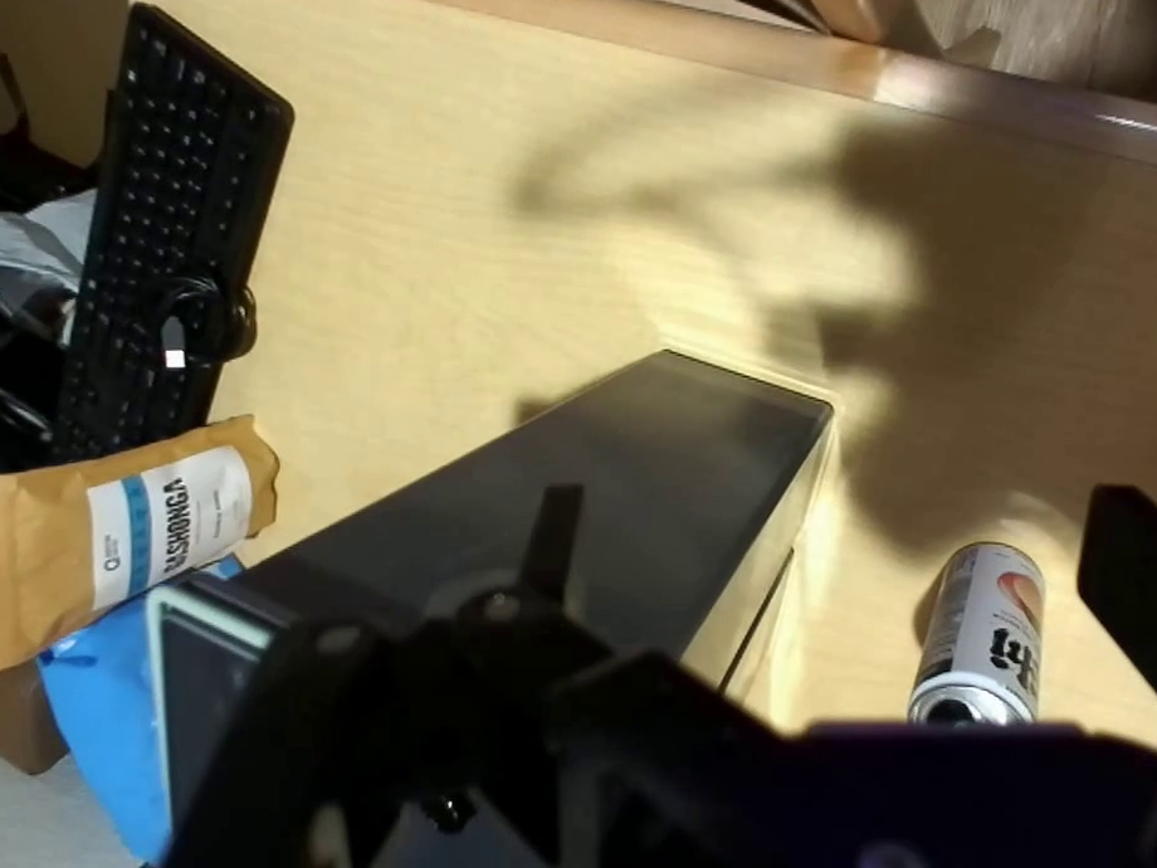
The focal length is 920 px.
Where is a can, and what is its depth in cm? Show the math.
Location: (985, 628)
Opposite edges: (927, 631), (1041, 638)
Span in the image = sqrt((1041 - 927)^2 + (638 - 631)^2) = 114 px
Actual span: about 5.6 cm
Distance from the camera = focal length * actual span / span in the image = 920 * 5.6 / 114 = 45.2 cm
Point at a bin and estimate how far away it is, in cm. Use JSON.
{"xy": [652, 464], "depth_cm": 42.0}
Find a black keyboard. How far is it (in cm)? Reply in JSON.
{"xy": [172, 227], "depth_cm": 68.6}
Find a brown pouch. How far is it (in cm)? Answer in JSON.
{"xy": [98, 528], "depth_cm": 66.7}
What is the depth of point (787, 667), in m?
0.619
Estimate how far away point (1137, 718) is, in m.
0.542
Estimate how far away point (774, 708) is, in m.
0.635
